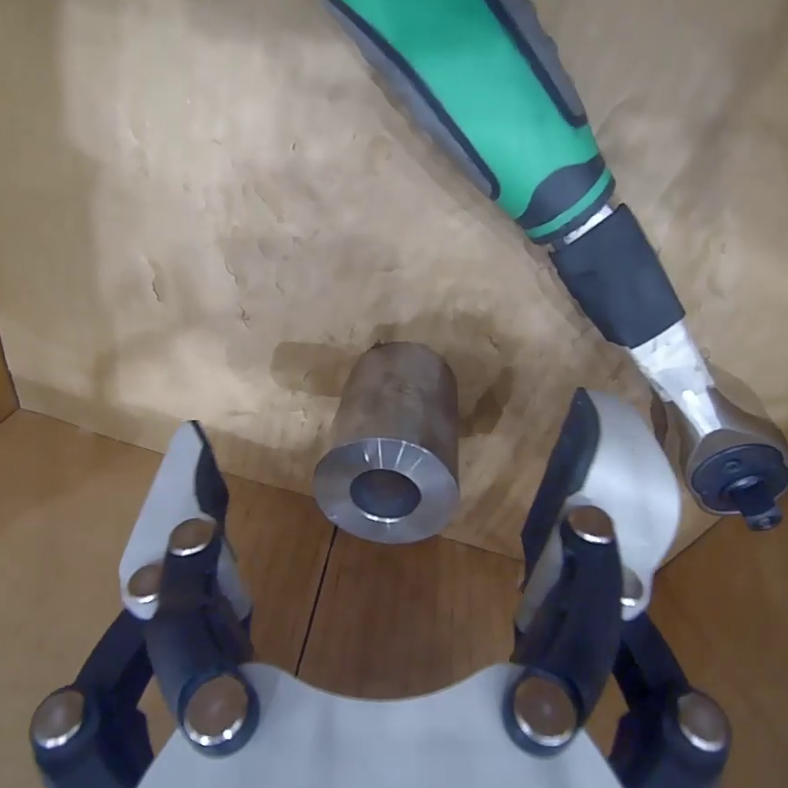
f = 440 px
[request] Tell me the distance from the viewpoint to the short metal cylinder.
[reply] 11.6 cm
[request] What's the real length of the short metal cylinder, longest dimension?
[reply] 6.1 cm
[request] In the real world, how wide is the short metal cylinder?
[reply] 3.6 cm
